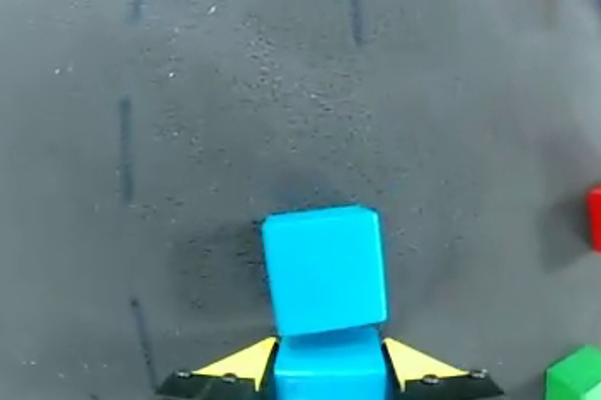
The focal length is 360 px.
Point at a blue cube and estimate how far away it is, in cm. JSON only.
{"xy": [322, 252], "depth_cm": 8.9}
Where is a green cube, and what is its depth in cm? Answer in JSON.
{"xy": [583, 380], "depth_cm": 11.7}
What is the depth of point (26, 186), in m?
0.103
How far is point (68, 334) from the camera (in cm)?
10.9
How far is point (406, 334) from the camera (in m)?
0.125
